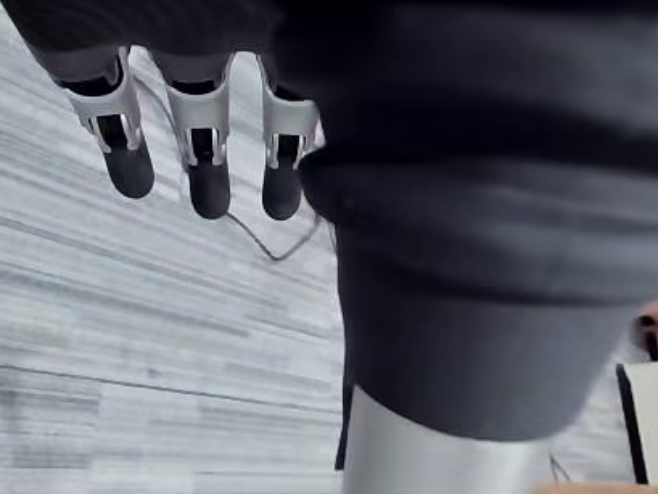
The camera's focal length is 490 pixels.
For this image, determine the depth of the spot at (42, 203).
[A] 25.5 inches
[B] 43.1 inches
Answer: A
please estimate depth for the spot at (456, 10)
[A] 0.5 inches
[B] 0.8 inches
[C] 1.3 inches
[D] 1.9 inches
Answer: D
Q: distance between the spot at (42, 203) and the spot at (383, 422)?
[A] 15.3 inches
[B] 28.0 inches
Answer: B
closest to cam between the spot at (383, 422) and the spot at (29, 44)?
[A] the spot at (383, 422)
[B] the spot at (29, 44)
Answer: A
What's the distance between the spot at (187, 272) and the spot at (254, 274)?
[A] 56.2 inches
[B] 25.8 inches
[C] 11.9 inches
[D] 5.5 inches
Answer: D
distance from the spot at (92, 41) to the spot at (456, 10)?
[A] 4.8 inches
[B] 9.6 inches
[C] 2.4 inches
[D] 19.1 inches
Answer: C
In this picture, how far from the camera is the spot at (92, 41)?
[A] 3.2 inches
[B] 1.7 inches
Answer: A
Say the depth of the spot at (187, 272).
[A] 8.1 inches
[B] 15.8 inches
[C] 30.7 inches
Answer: C
